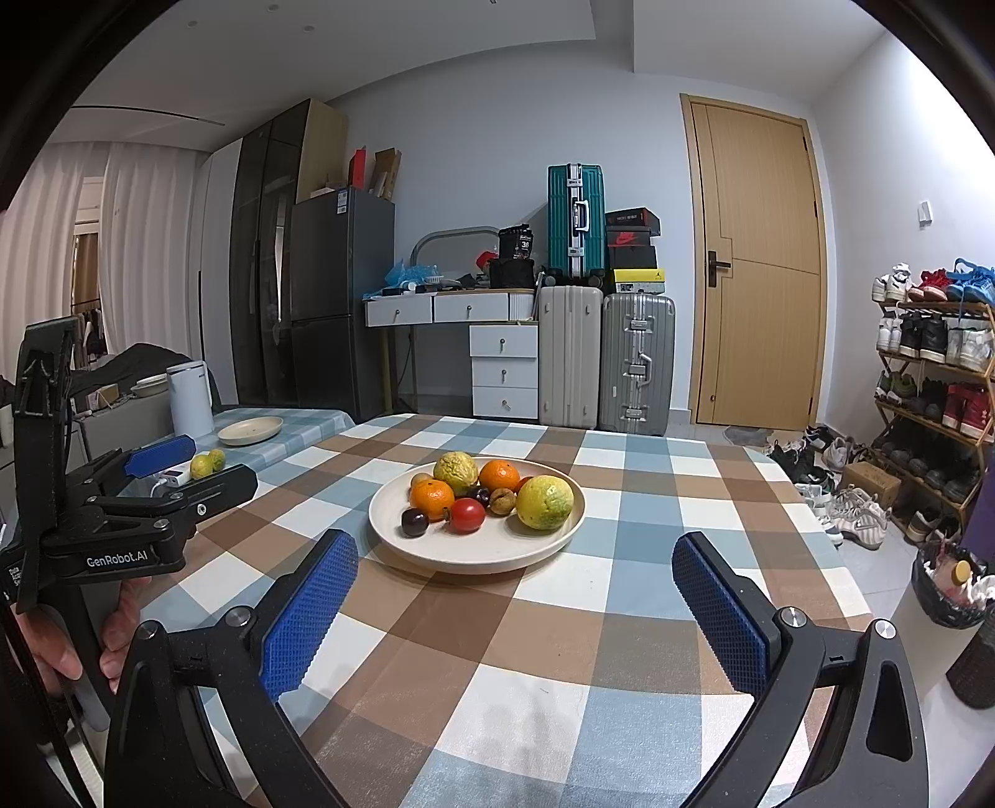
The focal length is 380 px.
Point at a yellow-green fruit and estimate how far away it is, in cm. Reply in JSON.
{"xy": [544, 503], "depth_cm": 31.5}
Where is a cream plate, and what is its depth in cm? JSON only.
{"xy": [254, 430], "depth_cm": 85.5}
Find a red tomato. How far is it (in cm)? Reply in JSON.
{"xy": [467, 514], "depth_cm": 32.1}
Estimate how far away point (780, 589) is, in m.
0.230
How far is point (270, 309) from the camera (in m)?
2.183
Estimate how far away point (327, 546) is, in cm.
9.3
